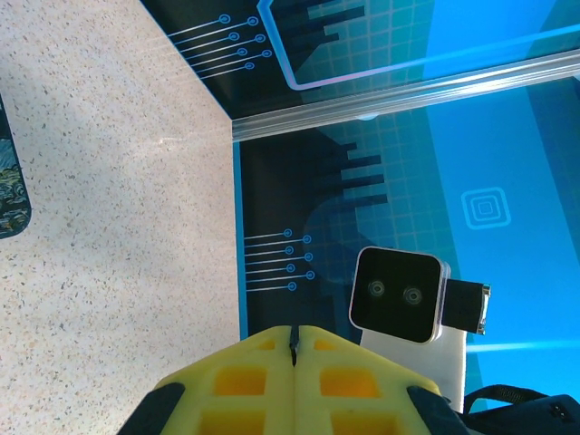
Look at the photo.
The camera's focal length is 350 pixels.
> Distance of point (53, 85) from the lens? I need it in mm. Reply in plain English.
Along the camera's viewing axis, point (53, 85) is 307 mm out.
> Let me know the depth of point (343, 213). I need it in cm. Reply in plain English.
Measured from the camera, point (343, 213) is 72 cm away.
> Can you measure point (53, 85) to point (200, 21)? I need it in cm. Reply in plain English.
Between point (53, 85) and point (200, 21), the distance is 30 cm.
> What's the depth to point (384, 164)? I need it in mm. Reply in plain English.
The z-distance from the camera to point (384, 164) is 730 mm.
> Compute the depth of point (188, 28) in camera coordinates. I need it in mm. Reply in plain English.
The camera sees point (188, 28) at a depth of 548 mm.
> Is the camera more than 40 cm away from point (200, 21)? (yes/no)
yes
